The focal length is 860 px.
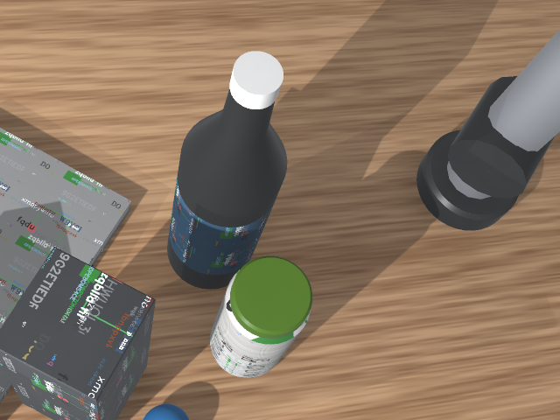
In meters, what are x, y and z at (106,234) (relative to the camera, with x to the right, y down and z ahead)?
(-0.151, 0.021, 0.748)

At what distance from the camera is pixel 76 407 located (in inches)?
22.71

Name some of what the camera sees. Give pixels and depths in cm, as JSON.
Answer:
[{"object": "box", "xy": [76, 341], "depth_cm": 53.0}, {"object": "bottle", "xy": [228, 178], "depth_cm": 57.5}, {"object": "jar", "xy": [260, 316], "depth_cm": 61.1}]

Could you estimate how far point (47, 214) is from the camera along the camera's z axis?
2.445ft

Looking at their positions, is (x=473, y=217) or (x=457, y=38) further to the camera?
(x=457, y=38)

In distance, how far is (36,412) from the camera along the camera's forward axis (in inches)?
27.47

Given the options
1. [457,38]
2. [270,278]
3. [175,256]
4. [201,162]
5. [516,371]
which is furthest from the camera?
[457,38]

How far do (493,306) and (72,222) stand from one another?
39.1 cm

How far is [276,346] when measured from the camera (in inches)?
24.91

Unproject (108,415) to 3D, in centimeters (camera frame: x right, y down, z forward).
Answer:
(-12.5, 14.9, 62.7)

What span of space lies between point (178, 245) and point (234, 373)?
11.9 centimetres

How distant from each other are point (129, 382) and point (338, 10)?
0.459 metres

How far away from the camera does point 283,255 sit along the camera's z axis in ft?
2.583

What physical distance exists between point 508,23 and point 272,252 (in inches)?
15.08

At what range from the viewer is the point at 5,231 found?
73.3 centimetres

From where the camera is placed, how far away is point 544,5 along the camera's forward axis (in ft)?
3.134

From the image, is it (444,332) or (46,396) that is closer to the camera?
(46,396)

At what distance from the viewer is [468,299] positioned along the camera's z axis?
2.631 ft
